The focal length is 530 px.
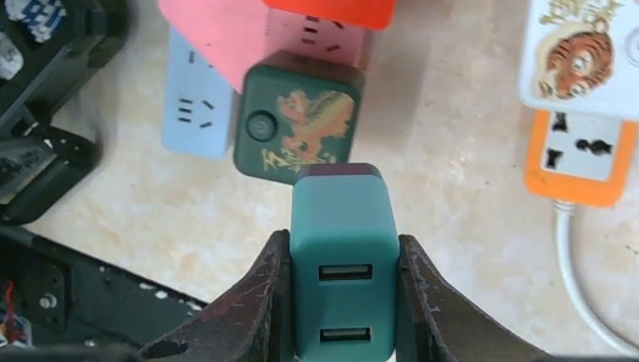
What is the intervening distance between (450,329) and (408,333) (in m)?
0.015

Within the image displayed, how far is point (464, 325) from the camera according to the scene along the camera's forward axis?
8.2cm

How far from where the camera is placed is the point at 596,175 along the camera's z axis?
0.254 meters

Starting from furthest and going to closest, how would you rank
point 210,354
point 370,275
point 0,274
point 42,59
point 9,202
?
point 0,274
point 9,202
point 42,59
point 370,275
point 210,354

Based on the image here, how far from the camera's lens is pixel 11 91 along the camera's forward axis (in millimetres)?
378

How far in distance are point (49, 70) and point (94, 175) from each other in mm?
112

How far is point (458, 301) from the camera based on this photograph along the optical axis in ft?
0.307

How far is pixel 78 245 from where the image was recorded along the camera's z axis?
1.572 ft

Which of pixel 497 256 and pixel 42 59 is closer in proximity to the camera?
pixel 497 256

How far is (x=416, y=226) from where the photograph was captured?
0.338 meters

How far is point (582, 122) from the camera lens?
0.824ft

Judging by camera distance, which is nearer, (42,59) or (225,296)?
(225,296)

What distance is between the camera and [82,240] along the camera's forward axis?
1.559ft

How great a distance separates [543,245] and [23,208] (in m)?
0.408

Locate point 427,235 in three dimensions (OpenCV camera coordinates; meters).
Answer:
(0.070, 0.035, 0.336)

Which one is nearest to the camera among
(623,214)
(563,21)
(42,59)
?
(563,21)

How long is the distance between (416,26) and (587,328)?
0.208 m

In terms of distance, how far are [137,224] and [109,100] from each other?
0.100 metres

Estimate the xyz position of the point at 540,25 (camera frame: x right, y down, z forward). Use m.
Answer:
(0.085, -0.060, 0.194)

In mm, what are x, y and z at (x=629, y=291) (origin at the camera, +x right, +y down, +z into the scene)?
(179, 64, 290)

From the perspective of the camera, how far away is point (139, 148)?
1.380 feet

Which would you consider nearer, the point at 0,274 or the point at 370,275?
the point at 370,275

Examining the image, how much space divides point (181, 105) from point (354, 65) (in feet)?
0.396
